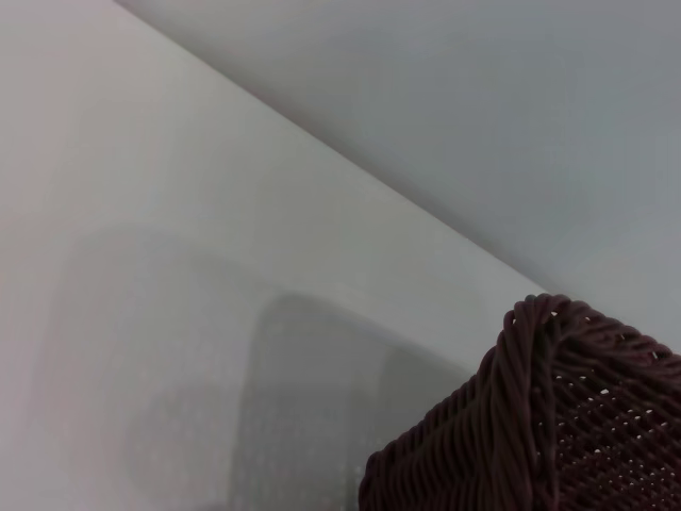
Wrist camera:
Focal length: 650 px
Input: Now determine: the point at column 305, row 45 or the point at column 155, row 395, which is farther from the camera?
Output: The point at column 305, row 45.
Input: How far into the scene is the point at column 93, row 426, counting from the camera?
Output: About 21.8 centimeters.
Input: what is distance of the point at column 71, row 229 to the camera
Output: About 24.6 centimeters.
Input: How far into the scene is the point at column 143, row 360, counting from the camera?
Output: About 24.1 centimeters.
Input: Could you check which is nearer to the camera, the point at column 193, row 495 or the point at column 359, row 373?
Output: The point at column 193, row 495.
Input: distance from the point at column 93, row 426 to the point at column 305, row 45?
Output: About 22.8 centimeters.
